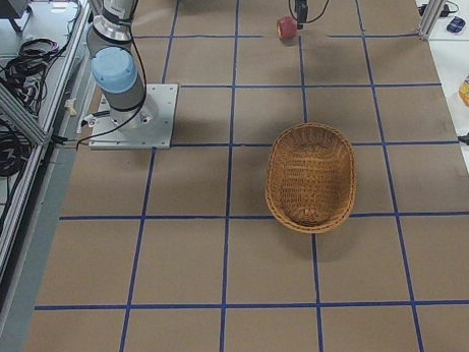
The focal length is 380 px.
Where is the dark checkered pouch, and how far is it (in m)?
(456, 24), 1.519 m
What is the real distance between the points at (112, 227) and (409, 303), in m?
0.817
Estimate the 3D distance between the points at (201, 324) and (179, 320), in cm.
5.7
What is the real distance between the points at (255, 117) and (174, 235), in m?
0.457
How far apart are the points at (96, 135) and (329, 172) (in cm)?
73.4
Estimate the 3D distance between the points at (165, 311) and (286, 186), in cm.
46.0
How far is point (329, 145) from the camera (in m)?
1.150
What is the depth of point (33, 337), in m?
0.912
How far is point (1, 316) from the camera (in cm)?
170.1
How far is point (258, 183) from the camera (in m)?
1.107
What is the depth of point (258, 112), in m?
1.246
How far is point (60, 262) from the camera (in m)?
1.001
